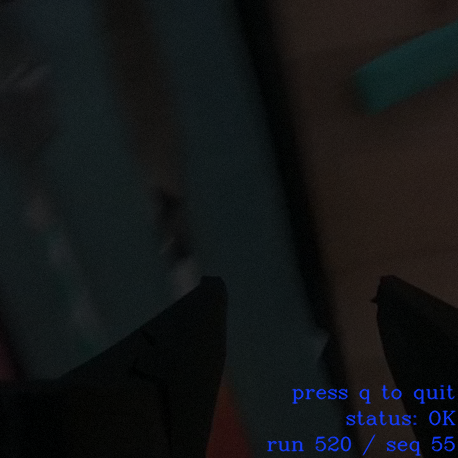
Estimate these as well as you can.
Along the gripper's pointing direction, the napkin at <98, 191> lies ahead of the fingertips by 0.064 meters.
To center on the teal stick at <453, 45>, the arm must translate right.
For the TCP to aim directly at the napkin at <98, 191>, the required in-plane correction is 0.081 meters left and 0.012 meters up.
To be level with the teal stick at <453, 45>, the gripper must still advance 0.086 meters.
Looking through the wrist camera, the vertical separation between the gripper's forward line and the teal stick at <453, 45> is 0.067 meters up.
